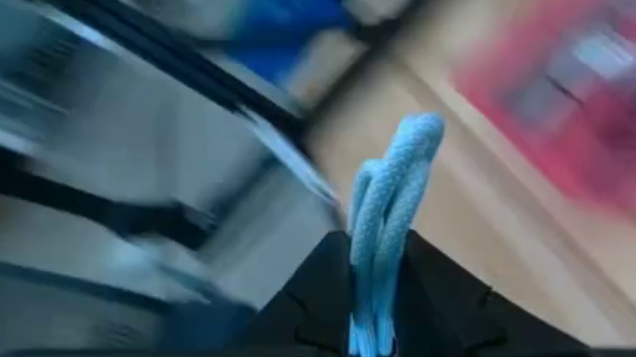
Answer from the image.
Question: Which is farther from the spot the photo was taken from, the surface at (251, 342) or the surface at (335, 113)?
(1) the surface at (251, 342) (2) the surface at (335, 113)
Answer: 2

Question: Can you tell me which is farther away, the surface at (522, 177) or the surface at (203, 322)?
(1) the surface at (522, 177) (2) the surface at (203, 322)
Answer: 2

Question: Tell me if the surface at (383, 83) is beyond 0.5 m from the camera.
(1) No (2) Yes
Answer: 2

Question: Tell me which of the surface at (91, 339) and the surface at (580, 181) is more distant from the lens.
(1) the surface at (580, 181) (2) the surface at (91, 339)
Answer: 2

